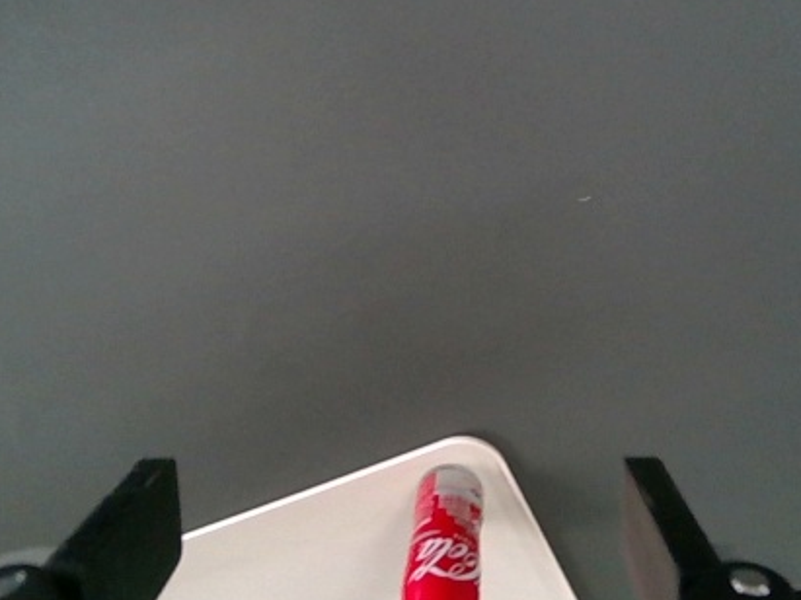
The gap between the jaw tips and the coke bottle is about 37 cm.
